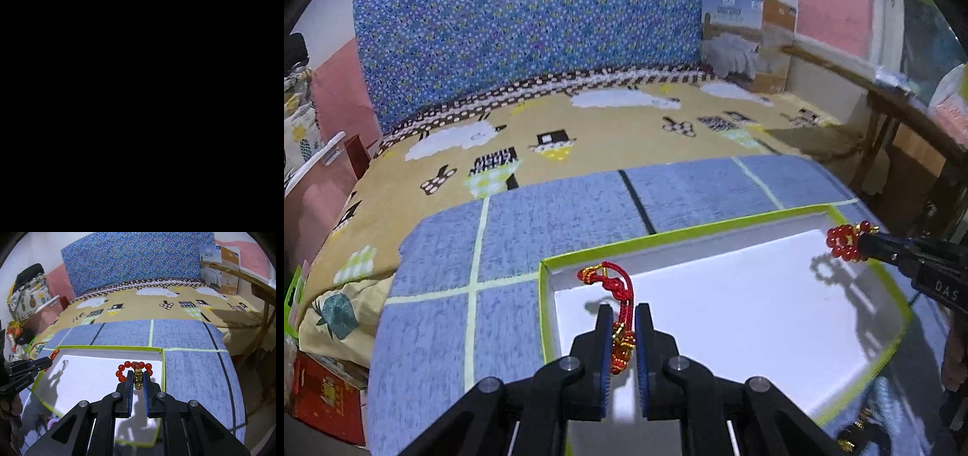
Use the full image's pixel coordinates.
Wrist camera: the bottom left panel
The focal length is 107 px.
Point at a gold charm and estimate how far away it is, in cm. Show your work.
Pixel: (138, 378)
Endpoints: (137, 368), (138, 390)
Size in pixels = √((138 − 137)² + (390 − 368)²) = 22 px
Real size ≈ 2.6 cm
Distance = focal length × real size ÷ size in pixels = 107 × 2.6 ÷ 22 = 12.6 cm
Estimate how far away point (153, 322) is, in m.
0.29
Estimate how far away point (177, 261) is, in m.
0.85
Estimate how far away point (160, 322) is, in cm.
28.7
